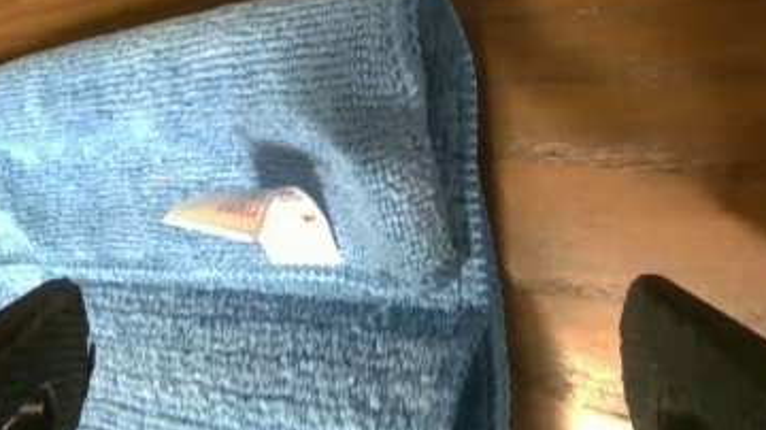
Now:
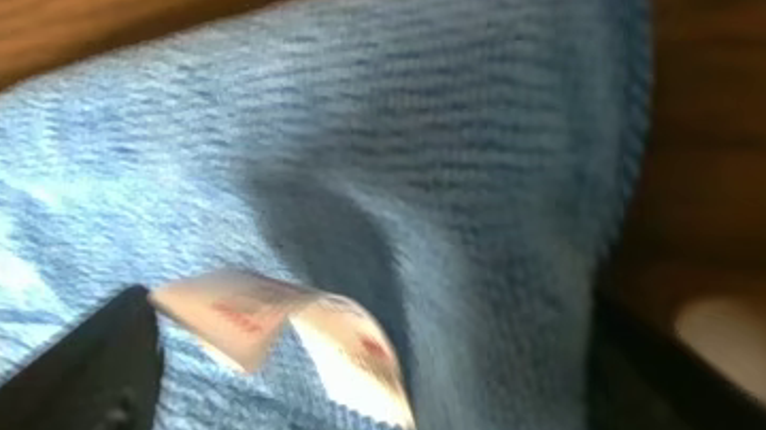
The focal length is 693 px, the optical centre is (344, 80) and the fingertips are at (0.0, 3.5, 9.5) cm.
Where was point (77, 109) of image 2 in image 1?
[61, 82]
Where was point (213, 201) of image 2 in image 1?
[172, 144]
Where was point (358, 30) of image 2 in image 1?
[275, 28]
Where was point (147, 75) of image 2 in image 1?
[122, 56]
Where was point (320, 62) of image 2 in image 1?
[251, 48]
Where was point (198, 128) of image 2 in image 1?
[164, 93]
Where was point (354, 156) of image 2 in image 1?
[278, 107]
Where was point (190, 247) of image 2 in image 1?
[149, 184]
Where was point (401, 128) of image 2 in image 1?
[306, 89]
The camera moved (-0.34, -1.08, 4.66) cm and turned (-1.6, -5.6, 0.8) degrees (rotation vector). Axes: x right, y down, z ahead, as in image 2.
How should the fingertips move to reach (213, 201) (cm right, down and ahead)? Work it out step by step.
Same point in image 1: (172, 144)
Lens distortion: small
Corrected for the turn = (172, 144) rotated by (1.6, 5.6, -0.8) degrees = (243, 125)
Shift in y = 125 - 201 = -76 px
Pixels from centre = 125 - 80 = 45 px
Depth = (focal length * move down - pixels from centre * move ahead) / shift = (693 * (-1.08) - 45 * 4.66) / (-76) = (-748.44 - 209.7) / (-76) = -958.14 / (-76) = 12.6 cm
Right of the camera = (x - centre x) * depth / focal length = (213 - 344) * 12.6 / 693 = -2.4 cm
Down from the camera = (y - centre y) * depth / focal length = (201 - 80) * 12.6 / 693 = 2.2 cm
Offset = (right, down, depth) - fingertips = (-2.4, 2.2, 12.6) - (0.0, 3.5, 9.5) = (-2.4, -1.3, 3.1) cm
Between the fingers? no
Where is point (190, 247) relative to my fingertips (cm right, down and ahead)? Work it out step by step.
Same point in image 1: (149, 184)
Lens distortion: small
Corrected for the turn = (149, 184) rotated by (1.6, 5.6, -0.8) degrees = (222, 164)
Shift in y = 164 - 247 = -83 px
Pixels from centre = 164 - 80 = 84 px
Depth = (focal length * move down - pixels from centre * move ahead) / shift = (693 * (-1.08) - 84 * 4.66) / (-83) = (-748.44 - 391.44) / (-83) = -1139.88 / (-83) = 13.7 cm
Right of the camera = (x - centre x) * depth / focal length = (190 - 344) * 13.7 / 693 = -3.0 cm
Down from the camera = (y - centre y) * depth / focal length = (247 - 80) * 13.7 / 693 = 3.3 cm
Offset = (right, down, depth) - fingertips = (-3.0, 3.3, 13.7) - (0.0, 3.5, 9.5) = (-3.0, -0.2, 4.2) cm
Between the fingers? no
